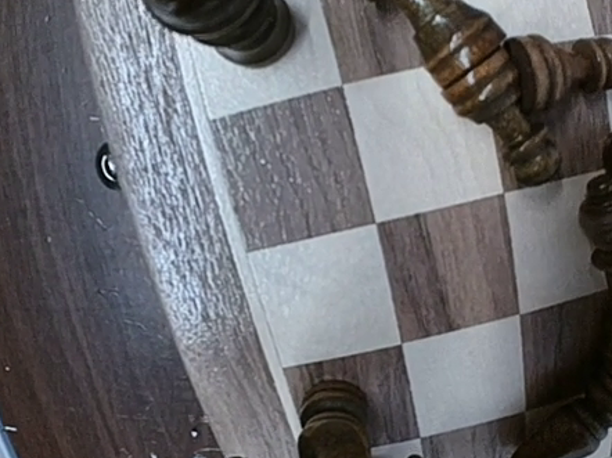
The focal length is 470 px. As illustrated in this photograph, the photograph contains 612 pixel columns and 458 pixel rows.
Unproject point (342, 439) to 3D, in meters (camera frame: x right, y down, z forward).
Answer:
(0.008, 0.045, 0.093)

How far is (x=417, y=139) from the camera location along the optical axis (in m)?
0.096

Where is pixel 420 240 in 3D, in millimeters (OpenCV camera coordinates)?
(25, 2, 102)

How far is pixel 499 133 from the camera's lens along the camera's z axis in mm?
85

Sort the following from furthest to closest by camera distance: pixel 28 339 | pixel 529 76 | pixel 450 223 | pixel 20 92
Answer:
pixel 28 339, pixel 20 92, pixel 450 223, pixel 529 76

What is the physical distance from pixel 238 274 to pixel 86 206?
0.194 ft

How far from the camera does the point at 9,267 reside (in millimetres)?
140

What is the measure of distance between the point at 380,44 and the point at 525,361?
3.31 inches

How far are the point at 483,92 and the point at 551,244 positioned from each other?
0.043 metres

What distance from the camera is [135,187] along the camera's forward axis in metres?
0.104

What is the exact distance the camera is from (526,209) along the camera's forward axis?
9.8cm

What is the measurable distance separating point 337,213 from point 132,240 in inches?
2.63

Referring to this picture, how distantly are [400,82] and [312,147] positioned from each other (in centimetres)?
2.3

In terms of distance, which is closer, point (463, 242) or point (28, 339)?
point (463, 242)

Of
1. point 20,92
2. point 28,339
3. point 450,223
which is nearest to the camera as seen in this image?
point 450,223

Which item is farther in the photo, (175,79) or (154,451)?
(154,451)

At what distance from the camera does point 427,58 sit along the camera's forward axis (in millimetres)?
82

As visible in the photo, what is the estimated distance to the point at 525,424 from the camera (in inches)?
4.43

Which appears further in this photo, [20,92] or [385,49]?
[20,92]

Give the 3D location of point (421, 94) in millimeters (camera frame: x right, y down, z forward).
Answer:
(24, -28, 94)

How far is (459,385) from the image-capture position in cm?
11.0

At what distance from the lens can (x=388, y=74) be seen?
9.3 cm
